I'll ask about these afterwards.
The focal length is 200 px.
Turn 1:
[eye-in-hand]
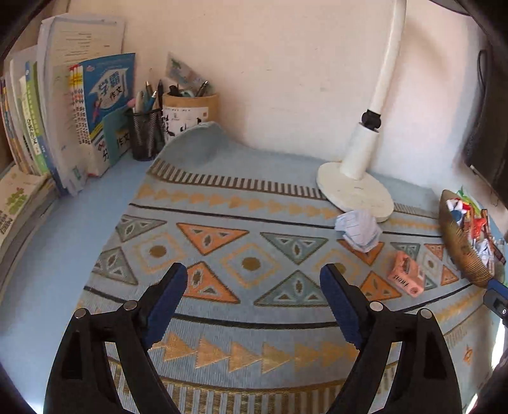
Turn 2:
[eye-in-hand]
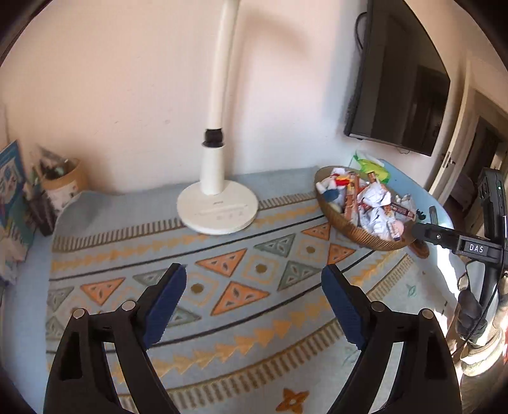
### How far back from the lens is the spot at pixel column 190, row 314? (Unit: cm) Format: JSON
{"answer_cm": 21.7}

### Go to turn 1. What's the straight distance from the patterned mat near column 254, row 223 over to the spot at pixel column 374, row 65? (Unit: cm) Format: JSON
{"answer_cm": 37.5}

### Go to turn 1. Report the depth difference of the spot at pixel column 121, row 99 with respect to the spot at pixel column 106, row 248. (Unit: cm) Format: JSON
{"answer_cm": 9.1}

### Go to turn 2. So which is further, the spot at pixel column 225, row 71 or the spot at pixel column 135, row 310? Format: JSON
{"answer": "spot at pixel column 225, row 71"}

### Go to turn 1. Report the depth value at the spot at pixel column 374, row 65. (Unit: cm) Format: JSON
{"answer_cm": 23.7}

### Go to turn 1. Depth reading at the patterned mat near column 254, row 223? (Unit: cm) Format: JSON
{"answer_cm": 23.9}

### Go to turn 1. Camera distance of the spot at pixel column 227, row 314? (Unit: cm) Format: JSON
{"answer_cm": 15.4}

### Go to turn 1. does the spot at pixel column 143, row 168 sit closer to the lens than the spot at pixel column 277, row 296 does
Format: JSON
{"answer": false}

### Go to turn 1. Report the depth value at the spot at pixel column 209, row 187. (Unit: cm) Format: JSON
{"answer_cm": 28.1}

